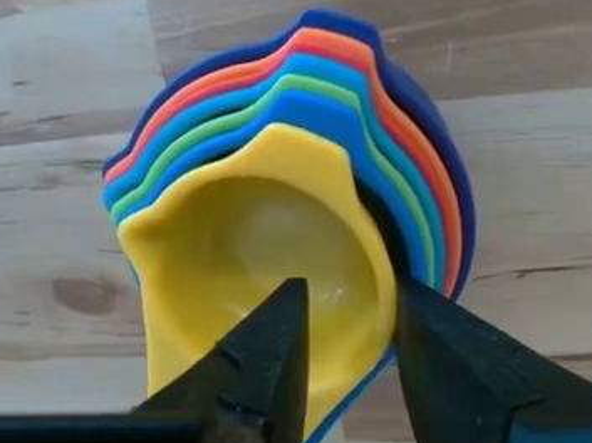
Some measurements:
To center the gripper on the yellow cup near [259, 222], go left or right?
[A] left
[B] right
A

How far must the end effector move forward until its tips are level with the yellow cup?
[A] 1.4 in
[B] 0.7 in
B

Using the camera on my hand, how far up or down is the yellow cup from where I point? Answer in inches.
Up by 0.4 in

